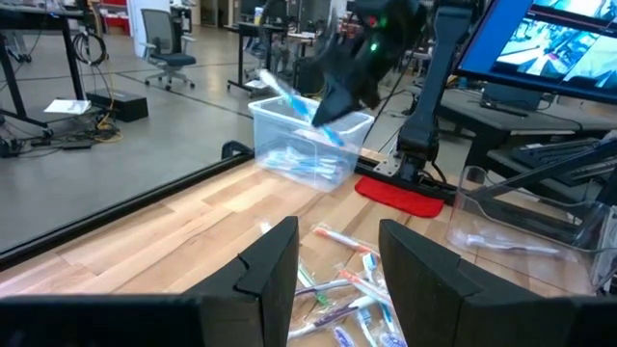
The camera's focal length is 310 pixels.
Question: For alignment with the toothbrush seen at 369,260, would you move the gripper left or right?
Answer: right

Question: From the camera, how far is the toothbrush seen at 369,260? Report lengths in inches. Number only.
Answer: 19.3

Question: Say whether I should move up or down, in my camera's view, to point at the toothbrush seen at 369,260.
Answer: down

